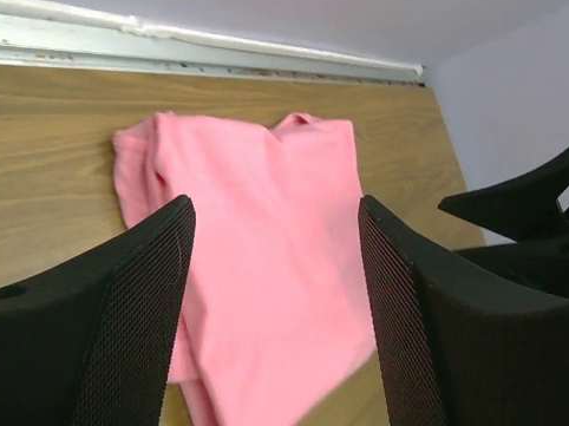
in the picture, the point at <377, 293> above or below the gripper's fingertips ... below
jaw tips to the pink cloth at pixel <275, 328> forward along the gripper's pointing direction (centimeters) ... 2.4
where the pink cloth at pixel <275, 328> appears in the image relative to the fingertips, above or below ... below
